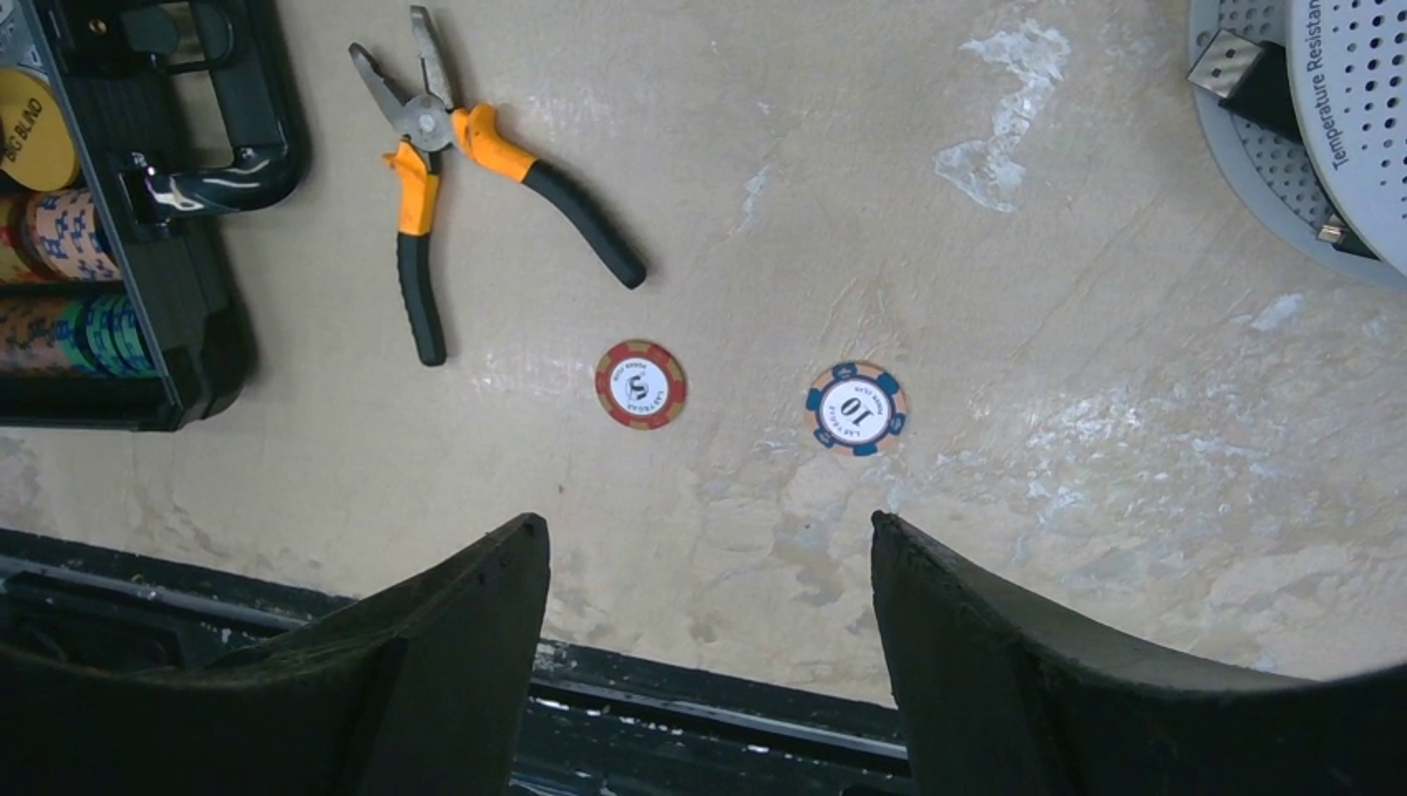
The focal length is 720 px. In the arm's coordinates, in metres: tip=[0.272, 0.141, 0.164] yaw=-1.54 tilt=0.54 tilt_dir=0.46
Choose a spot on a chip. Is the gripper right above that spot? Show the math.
Chip: pixel (642, 388)
Where the gripper would land: (804, 354)
Error right in the picture ~ -0.069 m
Error up in the picture ~ -0.019 m
Picture right, in the arm's axes = (cos(yaw), sin(yaw)) = (cos(-1.54), sin(-1.54)) = (0.031, -1.000)
Picture up, in the arm's axes = (-sin(yaw), cos(yaw)) = (1.000, 0.031)
Move = error right * picture right + error up * picture up = -0.069 * (0.031, -1.000) + (-0.019) * (1.000, 0.031) = (-0.021, 0.068) m
New position = tip + move = (0.272, 0.141) + (-0.021, 0.068) = (0.251, 0.209) m
Distance to move = sqrt((-0.021)**2 + 0.068**2) = 0.071 m
Lined up (within 0.02 m)? 0.071 >= 0.02, so no
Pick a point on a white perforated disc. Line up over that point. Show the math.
White perforated disc: pixel (1346, 48)
Where the gripper would land: (804, 354)
Error right in the picture ~ 0.131 m
Error up in the picture ~ 0.098 m
Picture right, in the arm's axes = (cos(yaw), sin(yaw)) = (cos(-1.54), sin(-1.54)) = (0.031, -1.000)
Picture up, in the arm's axes = (-sin(yaw), cos(yaw)) = (1.000, 0.031)
Move = error right * picture right + error up * picture up = 0.131 * (0.031, -1.000) + 0.098 * (1.000, 0.031) = (0.102, -0.128) m
New position = tip + move = (0.272, 0.141) + (0.102, -0.128) = (0.374, 0.013) m
Distance to move = sqrt(0.102**2 + (-0.128)**2) = 0.164 m
Lined up already (within 0.02 m)? 0.164 >= 0.02, so no
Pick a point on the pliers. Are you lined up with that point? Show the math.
Pliers: pixel (432, 125)
Where the gripper would land: (804, 354)
Error right in the picture ~ -0.145 m
Error up in the picture ~ 0.088 m
Picture right, in the arm's axes = (cos(yaw), sin(yaw)) = (cos(-1.54), sin(-1.54)) = (0.031, -1.000)
Picture up, in the arm's axes = (-sin(yaw), cos(yaw)) = (1.000, 0.031)
Move = error right * picture right + error up * picture up = -0.145 * (0.031, -1.000) + 0.088 * (1.000, 0.031) = (0.084, 0.148) m
New position = tip + move = (0.272, 0.141) + (0.084, 0.148) = (0.356, 0.289) m
Distance to move = sqrt(0.084**2 + 0.148**2) = 0.170 m
Lined up (within 0.02 m)? 0.170 >= 0.02, so no
